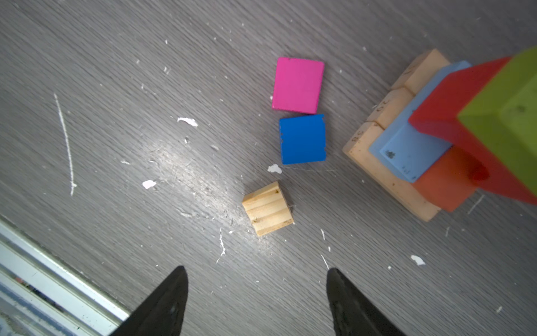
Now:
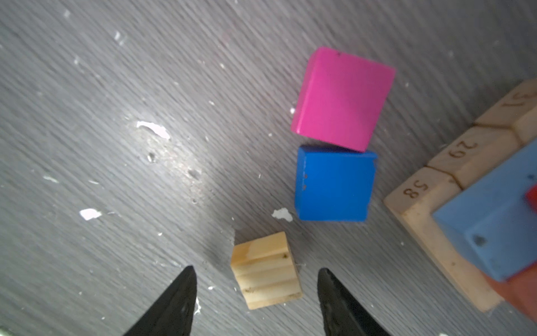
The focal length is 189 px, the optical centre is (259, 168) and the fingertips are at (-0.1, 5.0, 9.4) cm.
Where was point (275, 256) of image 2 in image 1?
[271, 192]
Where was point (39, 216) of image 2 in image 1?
[117, 189]
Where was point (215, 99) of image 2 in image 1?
[223, 97]
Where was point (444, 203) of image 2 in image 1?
[374, 140]
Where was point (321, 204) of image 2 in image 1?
[295, 152]
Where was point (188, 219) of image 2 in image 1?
[212, 180]
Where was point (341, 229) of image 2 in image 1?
[317, 174]
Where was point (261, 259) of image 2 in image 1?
[261, 196]
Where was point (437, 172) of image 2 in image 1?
[369, 122]
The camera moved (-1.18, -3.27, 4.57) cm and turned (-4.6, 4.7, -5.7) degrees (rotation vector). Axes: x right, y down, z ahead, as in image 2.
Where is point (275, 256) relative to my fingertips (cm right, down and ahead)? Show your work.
Same point in image 1: (271, 192)
Lens distortion: small
Corrected for the turn = (271, 192) rotated by (4.6, -4.7, 5.7) degrees = (254, 177)
Disparity in y = 177 - 256 = -79 px
Pixels from centre = 177 - 168 = 9 px
Depth = (focal length · move down - pixels from centre · move ahead) / disparity = (189 · (-3.27) - 9 · 4.57) / (-79) = (-618.03 - 41.13) / (-79) = -659.16 / (-79) = 8.3 cm
Right of the camera ≈ 0.7 cm
Down from the camera ≈ 3.6 cm
From the fingertips = (right, down, depth) - fingertips = (0.7, 3.6, 8.3) - (-0.1, 5.0, 9.4) = (0.8, -1.4, -1.1) cm
Between the fingers? maybe
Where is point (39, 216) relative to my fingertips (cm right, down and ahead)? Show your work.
Same point in image 1: (117, 189)
Lens distortion: small
Corrected for the turn = (117, 189) rotated by (4.6, -4.7, 5.7) degrees = (91, 159)
Disparity in y = 159 - 216 = -57 px
Pixels from centre = 159 - 168 = -9 px
Depth = (focal length · move down - pixels from centre · move ahead) / disparity = (189 · (-3.27) - (-9) · 4.57) / (-57) = (-618.03 - (-41.13)) / (-57) = -576.9 / (-57) = 10.1 cm
Right of the camera ≈ -11.9 cm
Down from the camera ≈ 2.4 cm
From the fingertips = (right, down, depth) - fingertips = (-11.9, 2.4, 10.1) - (-0.1, 5.0, 9.4) = (-11.8, -2.6, 0.7) cm
Between the fingers? no
